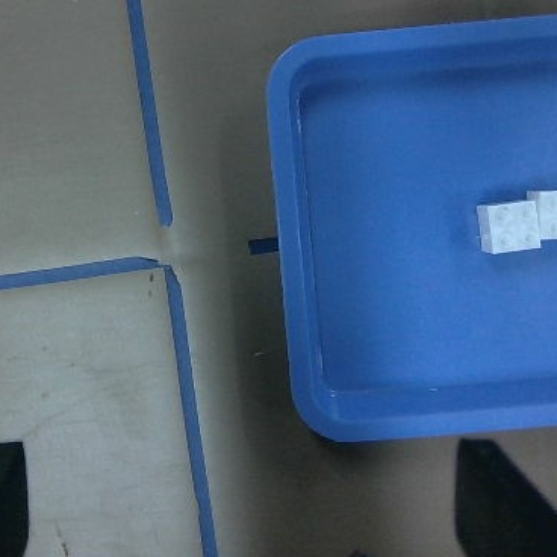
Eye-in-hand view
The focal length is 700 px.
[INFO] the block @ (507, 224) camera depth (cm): 46.4
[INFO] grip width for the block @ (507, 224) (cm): 3.6
